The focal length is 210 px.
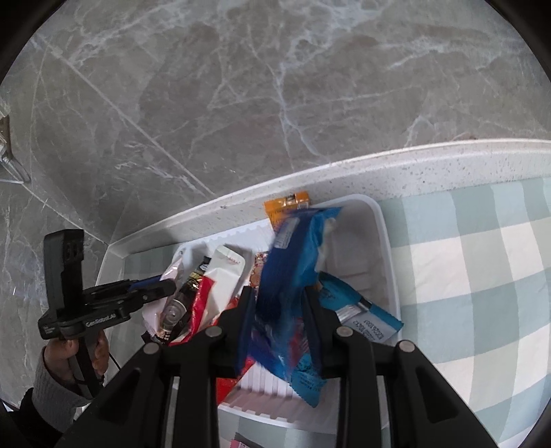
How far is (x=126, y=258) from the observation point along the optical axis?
0.43 meters

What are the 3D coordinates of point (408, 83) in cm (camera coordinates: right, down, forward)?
(9.1, -10.8, 9.5)

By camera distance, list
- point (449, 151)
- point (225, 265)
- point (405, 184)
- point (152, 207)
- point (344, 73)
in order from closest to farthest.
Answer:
1. point (344, 73)
2. point (449, 151)
3. point (405, 184)
4. point (225, 265)
5. point (152, 207)

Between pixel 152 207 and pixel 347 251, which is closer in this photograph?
pixel 347 251

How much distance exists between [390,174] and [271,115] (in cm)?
11.0

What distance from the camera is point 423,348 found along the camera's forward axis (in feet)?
0.39

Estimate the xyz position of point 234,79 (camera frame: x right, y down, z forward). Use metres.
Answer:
(-0.030, -0.112, 0.114)

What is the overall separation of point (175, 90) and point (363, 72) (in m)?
0.14

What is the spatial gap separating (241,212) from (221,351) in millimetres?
180

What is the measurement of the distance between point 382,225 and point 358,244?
1.38 inches

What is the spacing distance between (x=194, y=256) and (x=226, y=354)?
8.60 inches

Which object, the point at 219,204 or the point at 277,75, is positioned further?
the point at 219,204

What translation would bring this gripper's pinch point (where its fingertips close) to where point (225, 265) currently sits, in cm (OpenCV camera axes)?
(-5.5, -1.0, 8.5)

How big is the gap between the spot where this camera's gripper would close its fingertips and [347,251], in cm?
9.0

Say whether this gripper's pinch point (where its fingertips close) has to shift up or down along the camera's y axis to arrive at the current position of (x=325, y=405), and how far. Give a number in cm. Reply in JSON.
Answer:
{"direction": "down", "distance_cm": 9.8}

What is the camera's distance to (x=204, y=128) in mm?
154

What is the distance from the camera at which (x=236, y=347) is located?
74 millimetres

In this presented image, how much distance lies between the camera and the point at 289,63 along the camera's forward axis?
0.10 metres

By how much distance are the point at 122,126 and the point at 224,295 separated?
0.666 ft

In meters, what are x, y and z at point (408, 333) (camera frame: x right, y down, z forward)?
(0.104, 0.074, 0.131)

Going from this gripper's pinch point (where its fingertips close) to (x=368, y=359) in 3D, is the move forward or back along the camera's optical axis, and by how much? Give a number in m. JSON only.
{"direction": "back", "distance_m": 0.068}

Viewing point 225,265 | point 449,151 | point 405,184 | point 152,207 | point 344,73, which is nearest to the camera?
point 344,73

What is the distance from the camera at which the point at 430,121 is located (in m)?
0.12

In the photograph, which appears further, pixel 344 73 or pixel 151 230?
pixel 151 230

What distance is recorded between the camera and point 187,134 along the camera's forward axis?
160 millimetres

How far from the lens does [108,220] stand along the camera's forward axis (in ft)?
1.05

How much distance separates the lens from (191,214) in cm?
26.1
